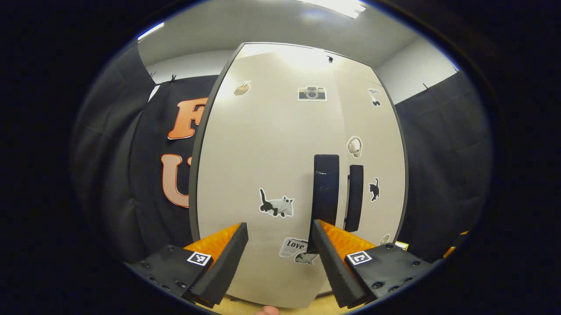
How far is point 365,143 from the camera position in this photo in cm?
27.3

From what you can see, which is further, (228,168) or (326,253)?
(228,168)

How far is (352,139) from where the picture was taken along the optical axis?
27.0 centimetres

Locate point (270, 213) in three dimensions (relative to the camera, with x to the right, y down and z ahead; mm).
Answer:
(-16, 106, 226)

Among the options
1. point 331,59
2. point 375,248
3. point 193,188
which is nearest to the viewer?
point 375,248

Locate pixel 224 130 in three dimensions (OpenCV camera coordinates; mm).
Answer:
(-106, -64, 251)

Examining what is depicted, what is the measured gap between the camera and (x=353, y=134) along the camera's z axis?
0.273m

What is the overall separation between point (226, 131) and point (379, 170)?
34.6 cm

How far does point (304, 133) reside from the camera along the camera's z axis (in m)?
0.261

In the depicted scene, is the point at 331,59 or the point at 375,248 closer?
the point at 375,248

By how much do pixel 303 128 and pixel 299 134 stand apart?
1.8 cm

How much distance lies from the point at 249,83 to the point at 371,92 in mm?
357

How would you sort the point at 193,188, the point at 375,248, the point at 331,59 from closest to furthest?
the point at 375,248
the point at 193,188
the point at 331,59

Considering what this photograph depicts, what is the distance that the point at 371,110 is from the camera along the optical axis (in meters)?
0.296

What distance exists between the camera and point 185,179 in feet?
2.108

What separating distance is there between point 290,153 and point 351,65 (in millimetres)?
441

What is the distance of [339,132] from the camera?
0.879 feet

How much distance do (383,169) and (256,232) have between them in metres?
0.316

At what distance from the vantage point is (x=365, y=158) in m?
0.265

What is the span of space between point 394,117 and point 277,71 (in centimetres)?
37.0

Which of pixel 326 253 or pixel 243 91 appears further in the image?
pixel 243 91

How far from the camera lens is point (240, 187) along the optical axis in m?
0.232

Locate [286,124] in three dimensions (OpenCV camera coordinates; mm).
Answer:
(13, -75, 262)
